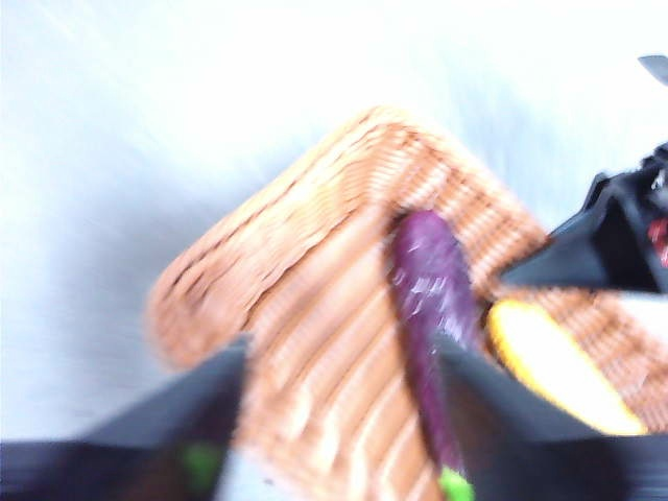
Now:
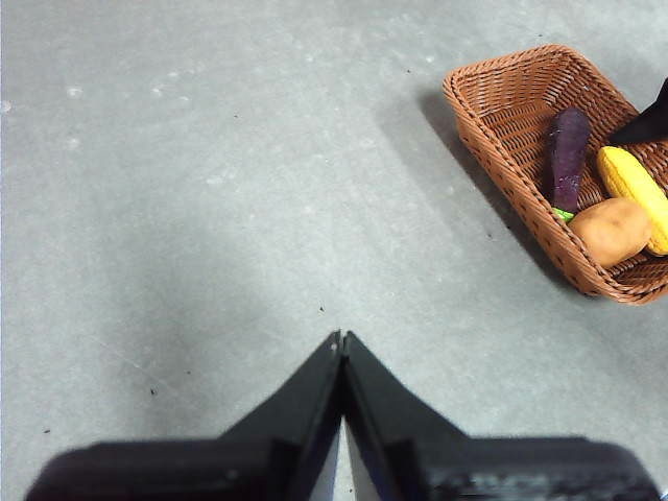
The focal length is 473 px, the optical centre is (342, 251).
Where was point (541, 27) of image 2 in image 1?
out of view
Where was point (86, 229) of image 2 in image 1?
out of view
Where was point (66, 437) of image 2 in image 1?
out of view
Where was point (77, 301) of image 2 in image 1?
out of view
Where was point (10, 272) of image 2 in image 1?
out of view
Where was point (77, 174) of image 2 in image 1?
out of view
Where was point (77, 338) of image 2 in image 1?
out of view
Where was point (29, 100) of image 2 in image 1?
out of view
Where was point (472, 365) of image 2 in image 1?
hidden
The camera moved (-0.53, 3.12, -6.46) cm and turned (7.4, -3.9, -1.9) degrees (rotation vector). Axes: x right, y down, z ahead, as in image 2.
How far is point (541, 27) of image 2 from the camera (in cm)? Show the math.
Same point in image 1: out of view, so can't triangulate
Estimated depth ≈ 68.5 cm
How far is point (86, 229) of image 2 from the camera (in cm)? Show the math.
Same point in image 1: out of view, so can't triangulate
Estimated depth ≈ 42.7 cm
